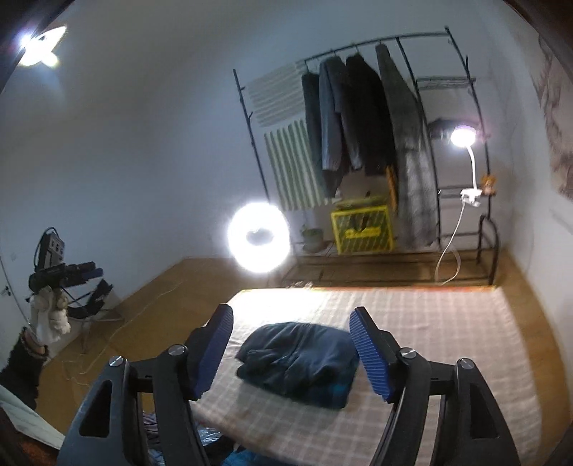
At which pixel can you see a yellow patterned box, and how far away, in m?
(363, 231), 1.214 meters
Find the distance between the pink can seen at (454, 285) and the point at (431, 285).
No pink can in view, so I can't say.
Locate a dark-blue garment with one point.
(300, 358)
